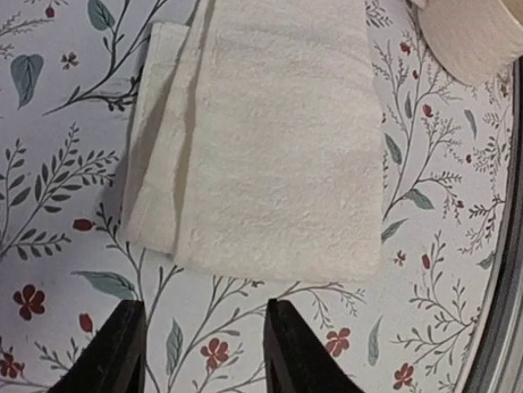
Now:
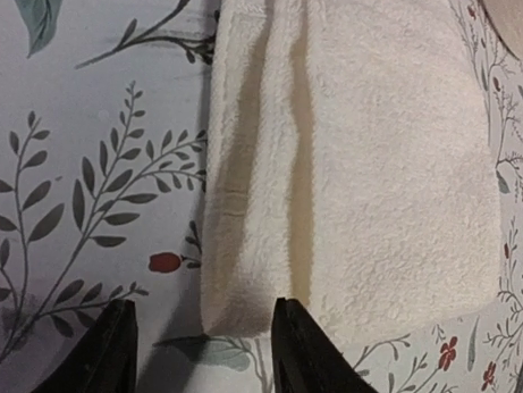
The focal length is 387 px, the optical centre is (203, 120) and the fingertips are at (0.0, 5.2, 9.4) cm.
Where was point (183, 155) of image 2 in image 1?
[99, 164]
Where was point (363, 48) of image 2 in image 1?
[244, 79]
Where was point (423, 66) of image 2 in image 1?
[303, 87]
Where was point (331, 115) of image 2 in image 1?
[212, 123]
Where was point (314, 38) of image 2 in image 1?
[203, 75]
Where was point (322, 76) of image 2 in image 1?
[208, 99]
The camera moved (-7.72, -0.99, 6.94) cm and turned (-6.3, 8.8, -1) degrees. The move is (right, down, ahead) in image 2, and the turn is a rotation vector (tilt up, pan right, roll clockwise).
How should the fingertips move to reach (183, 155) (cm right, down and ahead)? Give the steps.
In image 1: (99, 164)
Lens distortion: small
Corrected for the turn = (99, 164) rotated by (6.3, -8.8, 1) degrees = (32, 120)
Disparity in x = 32 - 183 = -151 px
Pixels from centre = 32 - 203 = -171 px
Depth = (focal length * move right - pixels from centre * move ahead) / disparity = (387 * (-7.72) - (-171) * 6.94) / (-151) = (-2987.64 - (-1186.74)) / (-151) = -1800.9 / (-151) = 11.9 cm
Right of the camera = (x - centre x) * depth / focal length = (183 - 203) * 11.9 / 387 = -0.6 cm
Down from the camera = (y - centre y) * depth / focal length = (155 - 120) * 11.9 / 387 = 1.1 cm
From the fingertips = (right, down, depth) - fingertips = (-0.6, 1.1, 11.9) - (0.0, 5.2, 9.4) = (-0.6, -4.1, 2.5) cm
Would the fingertips close on that exact spot? no
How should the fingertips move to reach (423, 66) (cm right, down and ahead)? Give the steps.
In image 1: (303, 87)
Lens distortion: too large to triangulate
Estimated depth ≈ 16.2 cm
Right of the camera ≈ 10.4 cm
Down from the camera ≈ -2.6 cm
From the fingertips = (right, down, depth) - fingertips = (10.4, -2.6, 16.2) - (0.0, 5.2, 9.4) = (10.4, -7.8, 6.8) cm
Would the fingertips close on that exact spot? no
